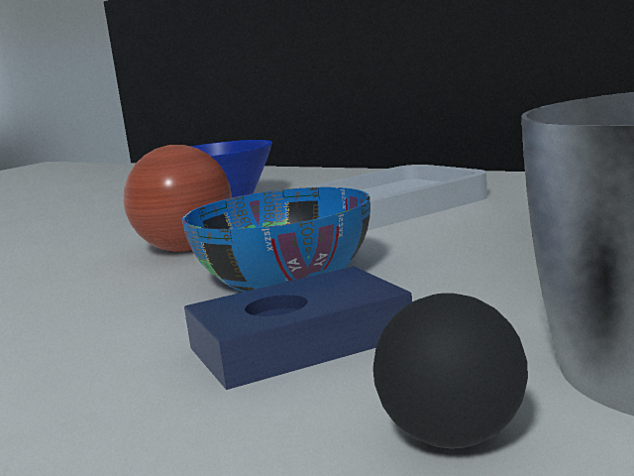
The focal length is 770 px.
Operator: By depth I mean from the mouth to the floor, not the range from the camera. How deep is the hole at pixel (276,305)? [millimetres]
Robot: around 6mm
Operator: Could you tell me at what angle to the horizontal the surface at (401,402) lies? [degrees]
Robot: around 89 deg
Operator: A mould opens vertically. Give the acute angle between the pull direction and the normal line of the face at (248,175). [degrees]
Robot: around 61 deg
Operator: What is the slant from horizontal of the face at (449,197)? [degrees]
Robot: around 90 deg
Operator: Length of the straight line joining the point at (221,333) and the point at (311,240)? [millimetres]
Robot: around 92mm
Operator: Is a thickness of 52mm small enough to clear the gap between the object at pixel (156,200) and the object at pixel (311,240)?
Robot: no
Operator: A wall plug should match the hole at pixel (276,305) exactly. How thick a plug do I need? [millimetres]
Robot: around 25mm
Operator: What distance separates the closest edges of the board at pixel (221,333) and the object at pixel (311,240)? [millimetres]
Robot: around 23mm
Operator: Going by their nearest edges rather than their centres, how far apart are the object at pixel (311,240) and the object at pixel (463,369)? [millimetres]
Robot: around 126mm
